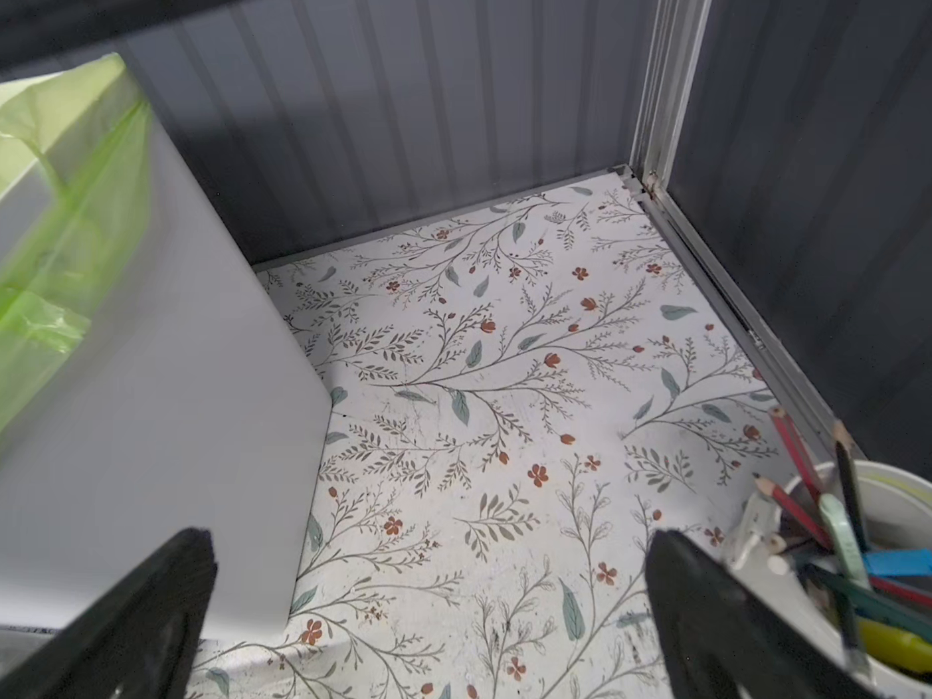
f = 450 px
left or right to line up w/ the bin seen at (127, 393)? left
How far is the bin seen at (127, 393) in front of your fingers, counting only the direction they point? No need to be exact. 11 centimetres
